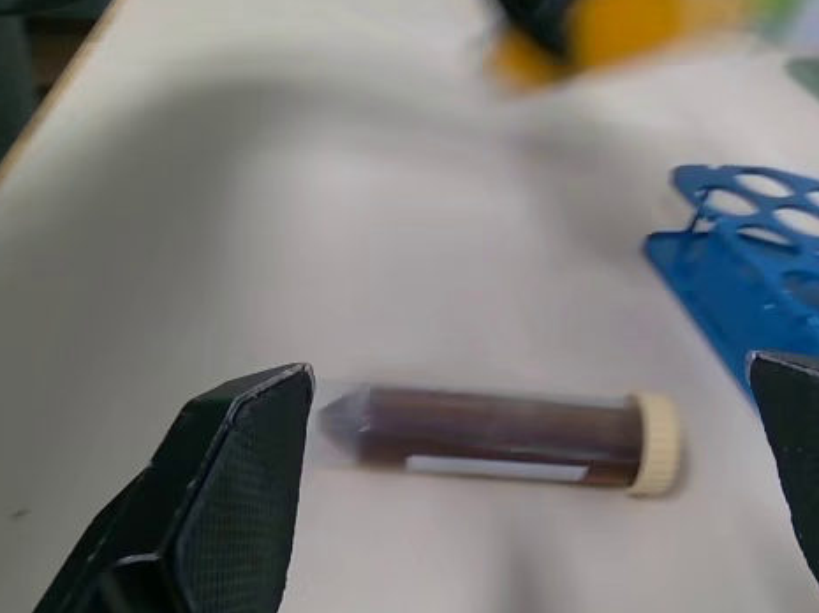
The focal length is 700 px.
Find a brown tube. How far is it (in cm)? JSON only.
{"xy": [501, 437], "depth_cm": 20.7}
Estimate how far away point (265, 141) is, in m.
0.348
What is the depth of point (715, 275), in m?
0.283
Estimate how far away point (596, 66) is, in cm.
25.0
